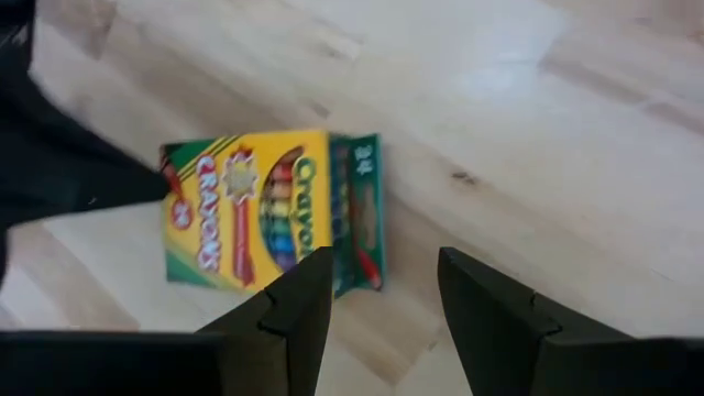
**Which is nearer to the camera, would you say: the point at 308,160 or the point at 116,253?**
The point at 308,160.

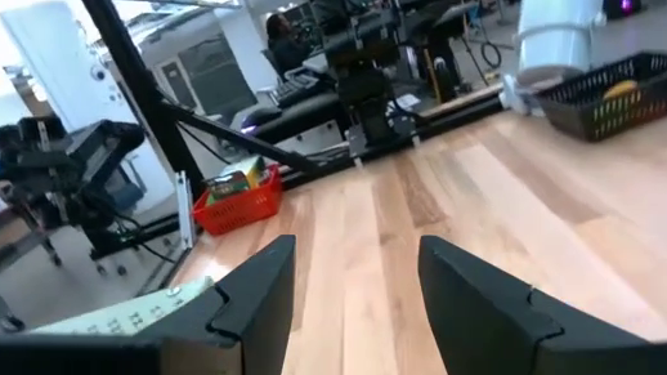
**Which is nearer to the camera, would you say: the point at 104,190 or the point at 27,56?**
The point at 104,190.

